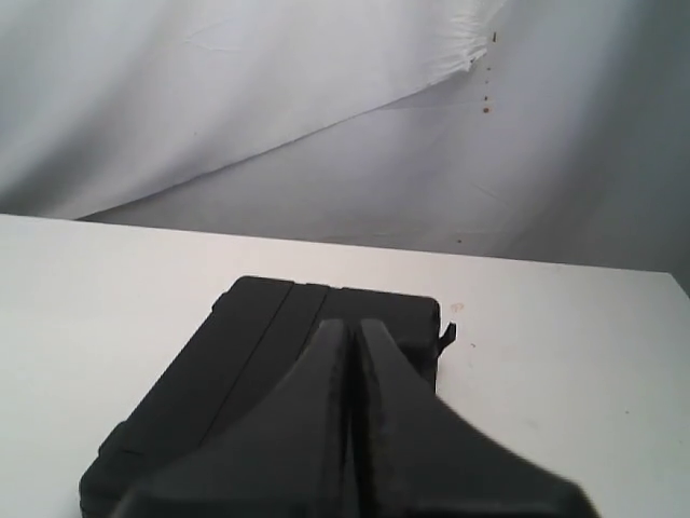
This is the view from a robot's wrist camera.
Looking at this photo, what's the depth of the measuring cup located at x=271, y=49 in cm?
I don't see any measuring cup in this image.
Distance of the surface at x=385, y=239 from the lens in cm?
around 104.6cm
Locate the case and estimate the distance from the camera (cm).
x=248, y=367, 43.9cm
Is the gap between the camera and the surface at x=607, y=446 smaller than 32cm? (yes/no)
no
